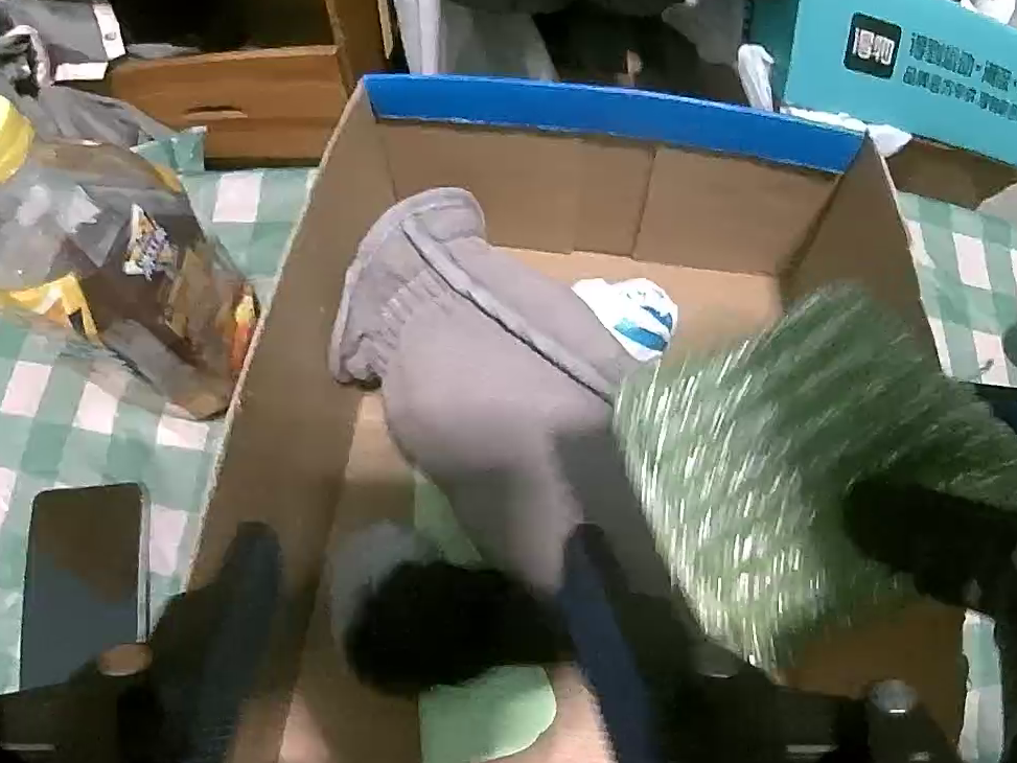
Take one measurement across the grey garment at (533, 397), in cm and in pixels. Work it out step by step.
Physical size ≈ 8.8 cm
Endpoints: (433, 479), (610, 335)
Size in the image = √((610 − 433)² + (479 − 335)²) = 228 px
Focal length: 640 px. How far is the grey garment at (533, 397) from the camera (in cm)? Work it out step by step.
Depth = focal length × physical size ÷ size in the image = 640 × 8.8 ÷ 228 = 24.7 cm
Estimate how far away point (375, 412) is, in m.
0.31
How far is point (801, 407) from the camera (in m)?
0.11
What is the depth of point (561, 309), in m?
0.24
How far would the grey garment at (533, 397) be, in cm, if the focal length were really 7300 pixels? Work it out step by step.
Depth = focal length × physical size ÷ size in the image = 7300 × 8.8 ÷ 228 = 281.8 cm
